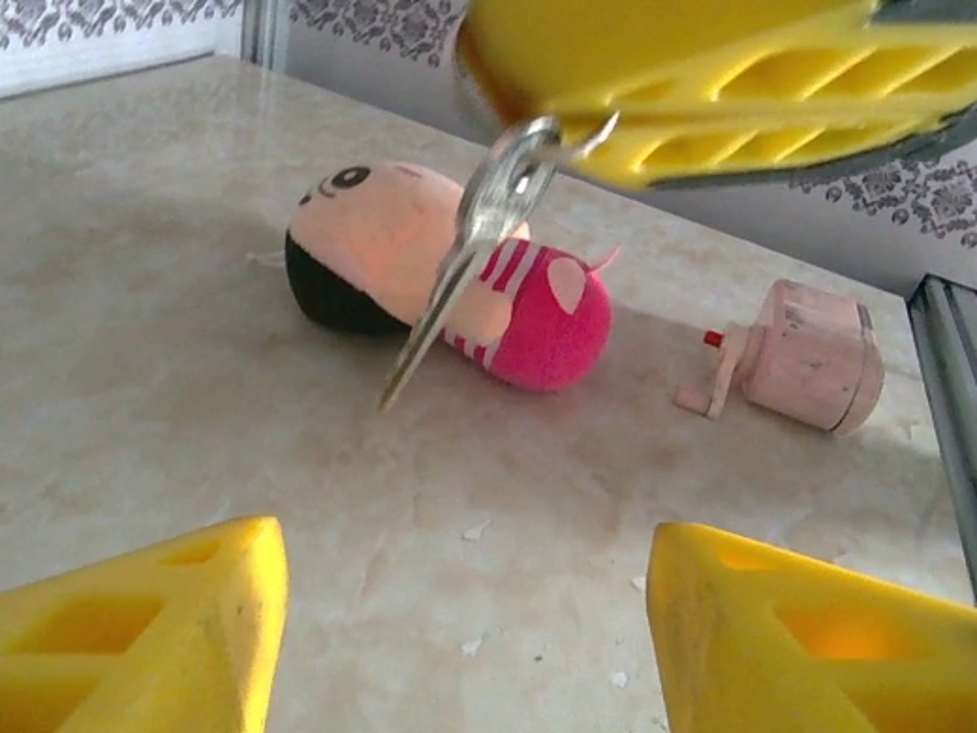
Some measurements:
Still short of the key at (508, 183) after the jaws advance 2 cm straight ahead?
no
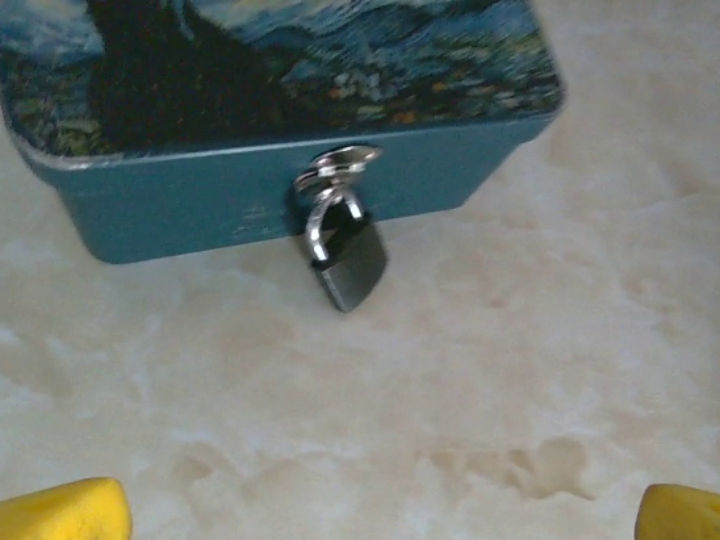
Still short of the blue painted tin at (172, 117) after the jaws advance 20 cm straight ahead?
no
